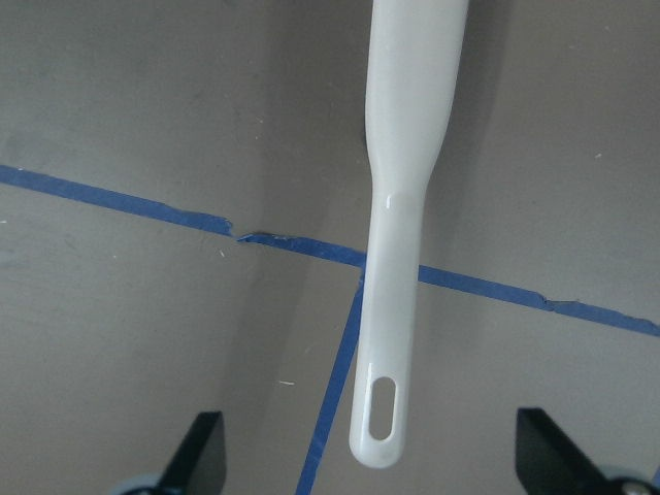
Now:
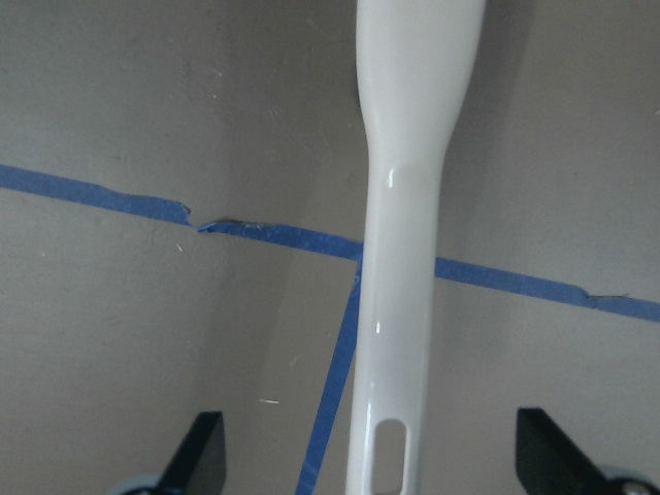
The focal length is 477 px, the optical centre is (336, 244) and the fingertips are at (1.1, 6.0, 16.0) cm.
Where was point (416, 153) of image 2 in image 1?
[406, 183]
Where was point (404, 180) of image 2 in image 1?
[398, 204]
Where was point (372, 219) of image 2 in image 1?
[374, 234]
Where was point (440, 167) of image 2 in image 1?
[424, 195]
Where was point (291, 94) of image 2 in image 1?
[314, 137]
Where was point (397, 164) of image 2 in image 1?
[393, 191]
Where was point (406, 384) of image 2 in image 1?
[396, 351]
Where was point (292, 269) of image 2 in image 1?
[309, 273]
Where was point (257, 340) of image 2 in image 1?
[279, 331]
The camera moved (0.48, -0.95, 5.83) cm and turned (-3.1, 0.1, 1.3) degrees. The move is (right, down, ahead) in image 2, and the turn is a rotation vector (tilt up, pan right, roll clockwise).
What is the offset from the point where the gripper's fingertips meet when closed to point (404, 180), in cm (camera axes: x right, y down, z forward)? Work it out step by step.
Match in image 1: (398, 204)
Lens distortion: small
Corrected for the turn = (398, 204) rotated by (3.1, -0.1, -1.3) degrees = (396, 176)
Parallax in x = 396 − 404 = -8 px, too small to triangulate
Estimated depth ≈ 15.1 cm
Right of the camera = (x − centre x) × depth / focal length = (404 − 336) × 15.1 / 477 = 2.2 cm
Down from the camera = (y − centre y) × depth / focal length = (180 − 244) × 15.1 / 477 = -2.0 cm
Offset = (right, down, depth) − fingertips = (2.2, -2.0, 15.1) − (1.1, 6.0, 16.0) = (1.1, -8.0, -0.9) cm
If I closed now, would that point be between the fingertips? no
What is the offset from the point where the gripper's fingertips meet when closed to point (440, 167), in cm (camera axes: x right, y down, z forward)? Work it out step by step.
Match in image 1: (424, 195)
Lens distortion: small
Corrected for the turn = (424, 195) rotated by (3.1, -0.1, -1.3) degrees = (422, 167)
Parallax in x = 422 − 440 = -18 px
Pixels from centre = 422 − 336 = 86 px
Depth = (focal length × move right − pixels from centre × move ahead) / parallax = (477 × 0.48 − 86 × 5.83) / (-18) = (228.96 − 501.38) / (-18) = -272.42 / (-18) = 15.1 cm
Right of the camera = (x − centre x) × depth / focal length = (440 − 336) × 15.1 / 477 = 3.3 cm
Down from the camera = (y − centre y) × depth / focal length = (167 − 244) × 15.1 / 477 = -2.4 cm
Offset = (right, down, depth) − fingertips = (3.3, -2.4, 15.1) − (1.1, 6.0, 16.0) = (2.2, -8.4, -0.9) cm
If I closed now, would that point be between the fingertips? no
